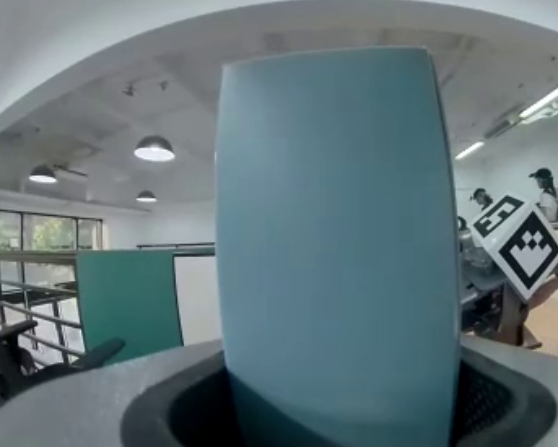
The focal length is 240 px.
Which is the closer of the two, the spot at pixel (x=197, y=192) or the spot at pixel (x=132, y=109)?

the spot at pixel (x=132, y=109)

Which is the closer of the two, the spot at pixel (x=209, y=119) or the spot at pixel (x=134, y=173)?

the spot at pixel (x=209, y=119)

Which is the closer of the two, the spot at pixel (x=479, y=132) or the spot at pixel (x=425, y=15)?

the spot at pixel (x=425, y=15)

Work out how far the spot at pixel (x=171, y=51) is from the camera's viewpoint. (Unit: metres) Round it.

~1.3 m

